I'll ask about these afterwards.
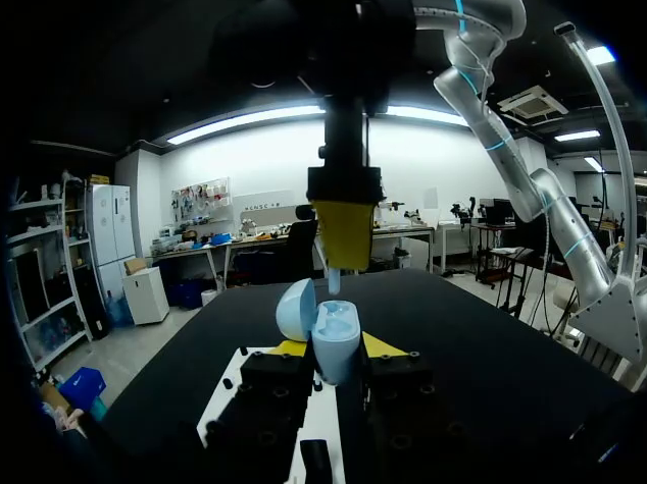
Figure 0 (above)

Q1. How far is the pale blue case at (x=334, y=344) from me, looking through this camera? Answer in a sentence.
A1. From where the picture was taken, the pale blue case at (x=334, y=344) is about 9 centimetres away.

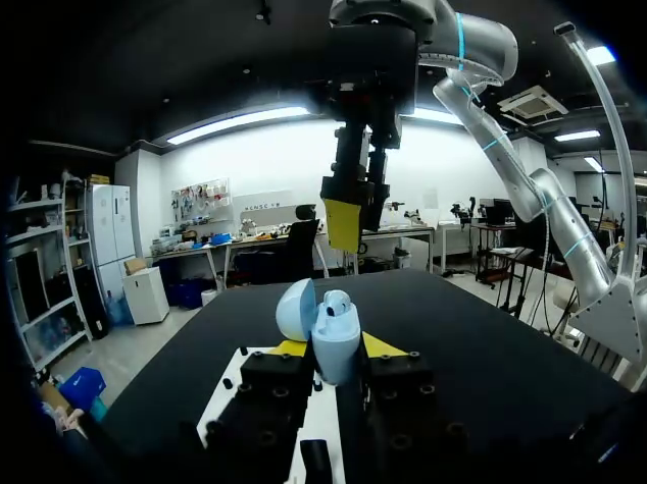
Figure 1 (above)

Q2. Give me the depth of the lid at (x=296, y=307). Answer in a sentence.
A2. The range from the camera to the lid at (x=296, y=307) is 9 centimetres.

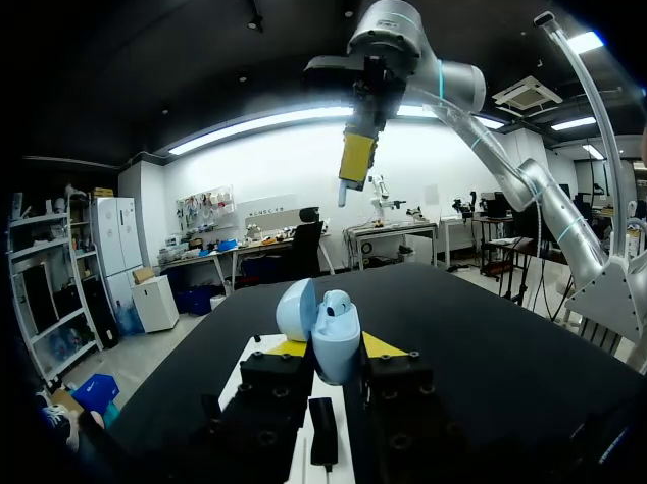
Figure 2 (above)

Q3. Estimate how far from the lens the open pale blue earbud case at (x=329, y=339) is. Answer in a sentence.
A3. Along the camera's viewing axis, the open pale blue earbud case at (x=329, y=339) is 9 centimetres out.

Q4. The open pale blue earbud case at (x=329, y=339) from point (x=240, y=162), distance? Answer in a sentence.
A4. Going straight from the open pale blue earbud case at (x=329, y=339) to point (x=240, y=162) covers 351 centimetres.

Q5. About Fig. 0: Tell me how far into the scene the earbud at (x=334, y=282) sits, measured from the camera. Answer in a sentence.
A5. The earbud at (x=334, y=282) lies at roughly 11 centimetres from the camera.

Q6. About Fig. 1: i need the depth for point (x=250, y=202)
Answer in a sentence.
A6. The distance between the camera and point (x=250, y=202) comes out to 304 centimetres.

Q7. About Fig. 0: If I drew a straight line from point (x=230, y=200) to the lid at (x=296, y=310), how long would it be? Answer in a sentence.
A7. The segment joining point (x=230, y=200) and the lid at (x=296, y=310) has a length of 330 centimetres.

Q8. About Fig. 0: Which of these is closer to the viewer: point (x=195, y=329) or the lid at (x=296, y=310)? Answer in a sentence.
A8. Between point (x=195, y=329) and the lid at (x=296, y=310), the lens is nearest to the lid at (x=296, y=310).

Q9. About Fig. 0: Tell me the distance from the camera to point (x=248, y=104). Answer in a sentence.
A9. Looking through the camera, point (x=248, y=104) is about 252 centimetres away.

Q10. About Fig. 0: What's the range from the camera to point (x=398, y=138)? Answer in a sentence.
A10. The camera sees point (x=398, y=138) at a depth of 293 centimetres.

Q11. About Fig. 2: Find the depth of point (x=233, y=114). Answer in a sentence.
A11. The camera is separated from point (x=233, y=114) by 254 centimetres.

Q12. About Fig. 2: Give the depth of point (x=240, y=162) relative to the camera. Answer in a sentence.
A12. Along the camera's viewing axis, point (x=240, y=162) is 307 centimetres out.

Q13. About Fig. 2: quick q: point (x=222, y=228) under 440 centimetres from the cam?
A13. Yes.

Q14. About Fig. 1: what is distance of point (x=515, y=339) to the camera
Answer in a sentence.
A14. From where the picture was taken, point (x=515, y=339) is about 22 centimetres away.

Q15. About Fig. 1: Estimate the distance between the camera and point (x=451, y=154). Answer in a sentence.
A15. The z-distance from the camera to point (x=451, y=154) is 293 centimetres.

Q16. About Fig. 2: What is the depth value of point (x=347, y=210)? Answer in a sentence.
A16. The z-distance from the camera to point (x=347, y=210) is 310 centimetres.

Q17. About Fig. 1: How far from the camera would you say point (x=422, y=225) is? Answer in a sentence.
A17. The range from the camera to point (x=422, y=225) is 230 centimetres.

